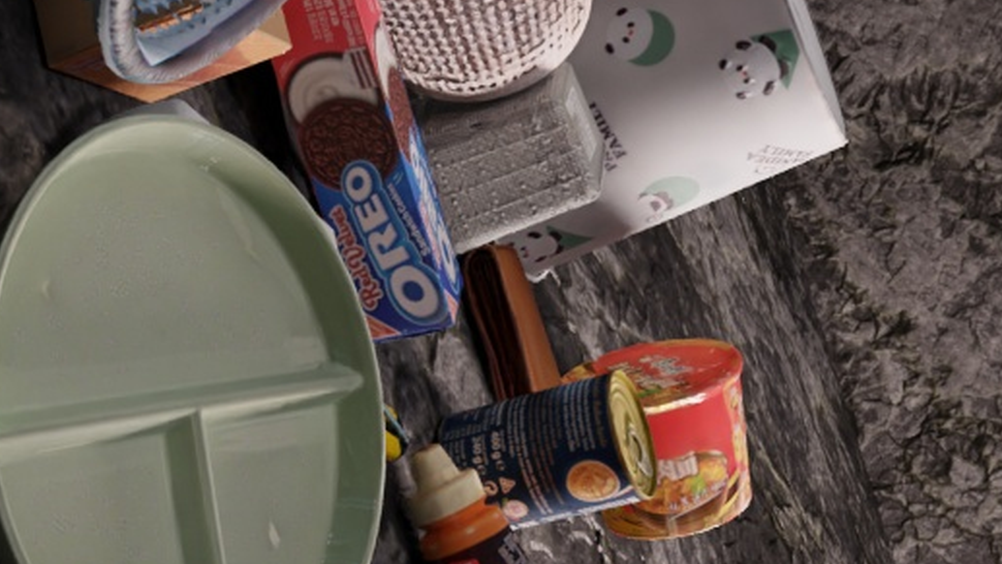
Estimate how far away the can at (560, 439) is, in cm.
103.5
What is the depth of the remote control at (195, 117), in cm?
78.8
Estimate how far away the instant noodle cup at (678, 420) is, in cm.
128.7
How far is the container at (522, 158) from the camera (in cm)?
115.9
